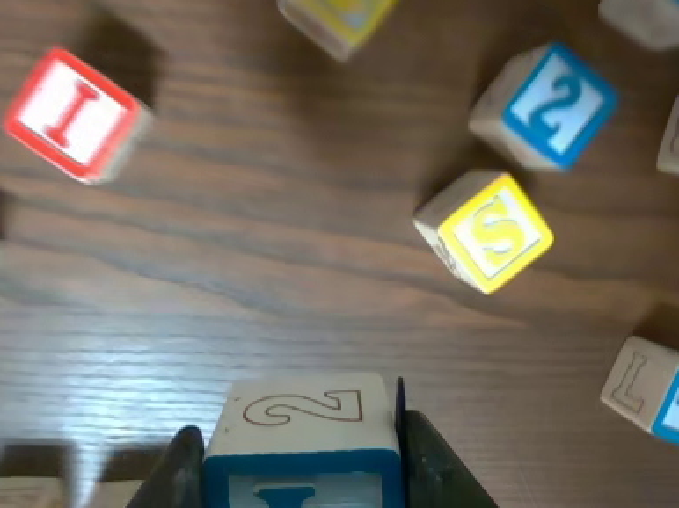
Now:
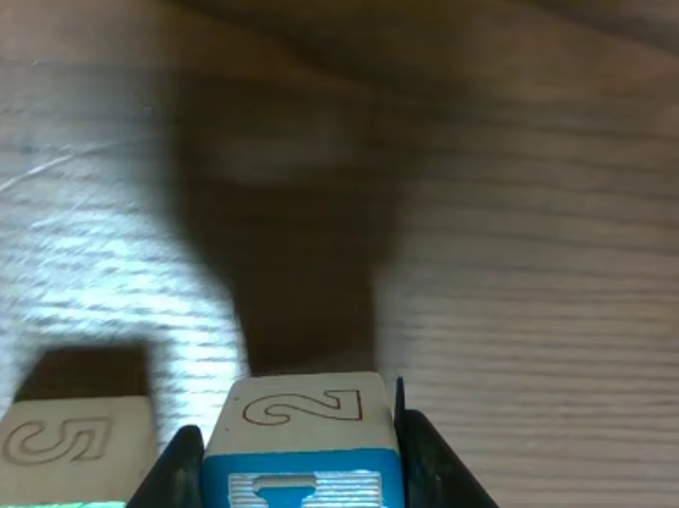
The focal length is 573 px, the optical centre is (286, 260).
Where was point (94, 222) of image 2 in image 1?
[141, 384]
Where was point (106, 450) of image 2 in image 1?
hidden
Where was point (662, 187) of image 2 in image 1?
[433, 351]
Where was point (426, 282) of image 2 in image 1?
hidden
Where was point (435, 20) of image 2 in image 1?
[300, 282]
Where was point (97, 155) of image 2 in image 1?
[143, 352]
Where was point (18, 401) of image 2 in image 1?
[98, 482]
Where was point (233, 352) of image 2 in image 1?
hidden
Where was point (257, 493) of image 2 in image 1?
moved
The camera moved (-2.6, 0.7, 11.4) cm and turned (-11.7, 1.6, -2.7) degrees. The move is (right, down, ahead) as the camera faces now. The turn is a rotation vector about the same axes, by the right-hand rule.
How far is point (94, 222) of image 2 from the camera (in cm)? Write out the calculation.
Same point in image 1: (141, 384)
Lens distortion: small
Without the rotation = (141, 384) rotated by (11.7, -1.6, 2.7) degrees = (124, 258)
Shift in y = 258 - 222 = 36 px
Pixels from centre = 258 - 260 = -2 px
Depth = (focal length * move down - pixels from centre * move ahead) / shift = (573 * 0.7 - (-2) * 11.4) / 36 = (401.1 - (-22.8)) / 36 = 423.9 / 36 = 11.8 cm
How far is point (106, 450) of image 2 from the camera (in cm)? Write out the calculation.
Same point in image 1: hidden, so can't triangulate
Estimated depth: about 11.0 cm
